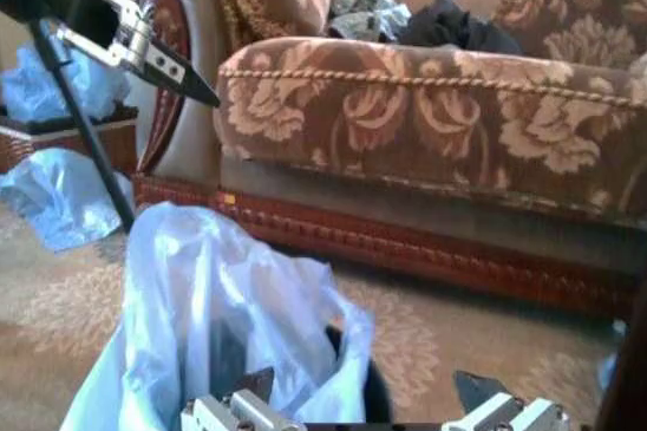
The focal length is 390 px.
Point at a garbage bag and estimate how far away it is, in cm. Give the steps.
Location: (56, 189)
Opposite edges: (29, 156), (74, 246)
Apparent span = √((74 − 29)² + (246 − 156)²) = 101 px
Physical span ≈ 29.8 cm
Distance from the camera = focal length × physical span ÷ apparent span = 390 × 29.8 ÷ 101 = 115.1 cm
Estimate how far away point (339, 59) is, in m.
0.853
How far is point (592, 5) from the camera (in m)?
1.239
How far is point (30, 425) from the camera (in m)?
0.609
